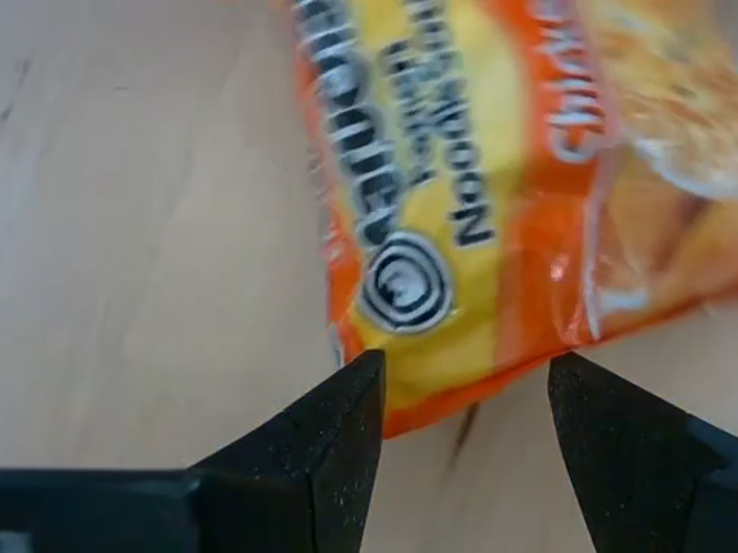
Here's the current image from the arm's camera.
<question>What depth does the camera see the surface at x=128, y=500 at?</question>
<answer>The camera is 3.7 cm from the surface at x=128, y=500.</answer>
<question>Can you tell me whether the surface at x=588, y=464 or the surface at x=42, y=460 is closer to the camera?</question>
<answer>It's the surface at x=588, y=464.</answer>
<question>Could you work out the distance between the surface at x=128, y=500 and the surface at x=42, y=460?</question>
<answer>roughly 13.8 cm</answer>
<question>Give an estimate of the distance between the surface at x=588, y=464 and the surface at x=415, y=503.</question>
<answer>It's about 6.2 cm.</answer>
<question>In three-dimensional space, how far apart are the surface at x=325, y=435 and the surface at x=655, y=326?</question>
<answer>About 10.7 cm.</answer>
